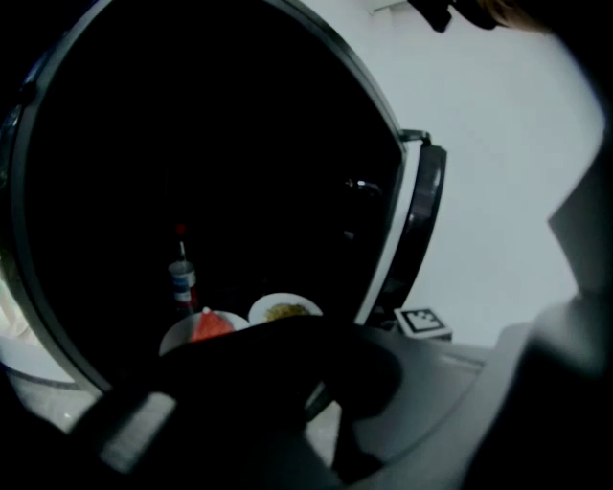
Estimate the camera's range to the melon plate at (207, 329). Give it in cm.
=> It's about 15.3 centimetres away.
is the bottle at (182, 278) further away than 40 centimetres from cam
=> nope
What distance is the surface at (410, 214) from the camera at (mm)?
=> Its depth is about 196 millimetres.
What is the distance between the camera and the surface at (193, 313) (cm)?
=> The camera is 28.3 centimetres from the surface at (193, 313).
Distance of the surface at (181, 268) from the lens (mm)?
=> Estimated at 244 millimetres.
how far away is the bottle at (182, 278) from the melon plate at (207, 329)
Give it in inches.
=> Best guess: 6.4 inches.
